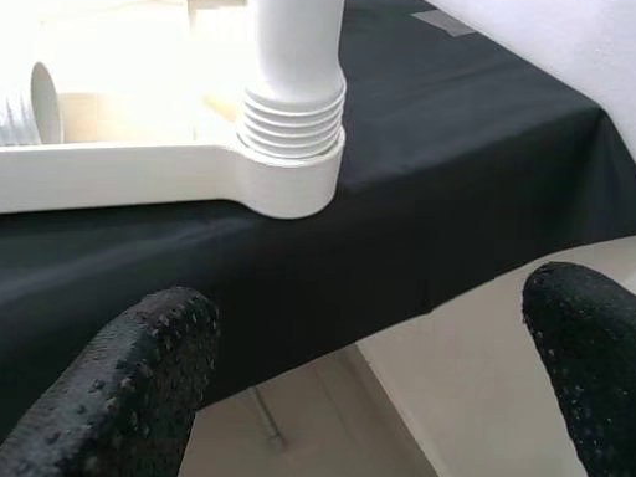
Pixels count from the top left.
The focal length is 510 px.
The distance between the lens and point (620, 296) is 7.8 centimetres.
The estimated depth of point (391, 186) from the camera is 26.6 centimetres.
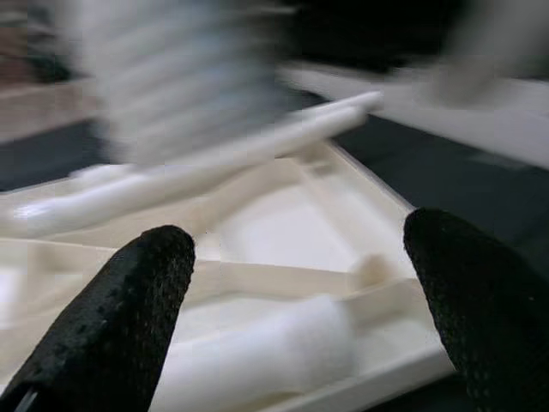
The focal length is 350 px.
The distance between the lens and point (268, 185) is 36.0 centimetres.
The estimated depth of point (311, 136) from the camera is 37.1 centimetres.
